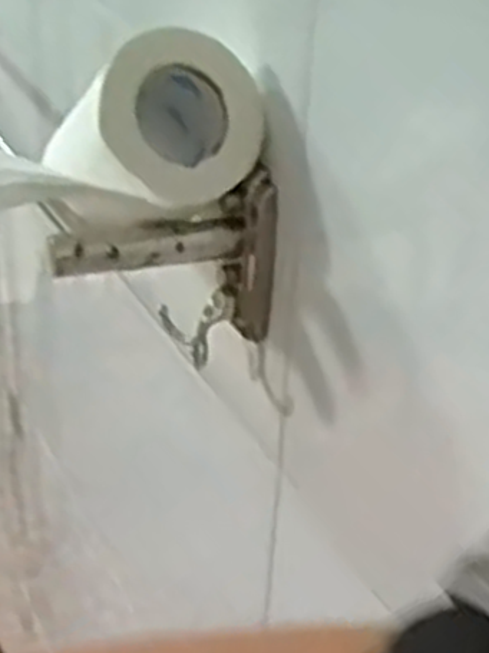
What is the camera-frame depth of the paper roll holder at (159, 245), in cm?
49.6
